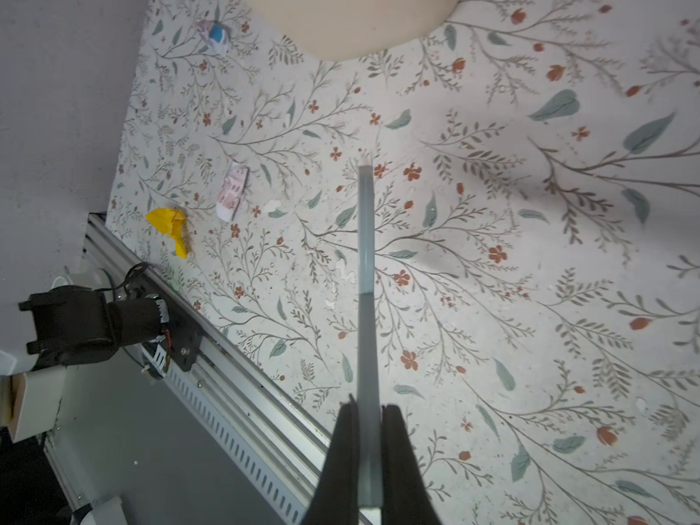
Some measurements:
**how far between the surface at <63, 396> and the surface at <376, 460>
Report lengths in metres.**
Approximately 0.948 m.

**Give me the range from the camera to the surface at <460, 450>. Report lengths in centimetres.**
Roughly 25.7 cm from the viewpoint.

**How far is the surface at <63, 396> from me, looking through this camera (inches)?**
I'd say 28.5 in.

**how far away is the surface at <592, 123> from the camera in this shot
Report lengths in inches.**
Somewhere near 8.0 in.

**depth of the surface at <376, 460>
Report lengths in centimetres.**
The camera is 7.8 cm from the surface at <376, 460>.

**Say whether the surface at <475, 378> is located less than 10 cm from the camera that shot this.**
No.

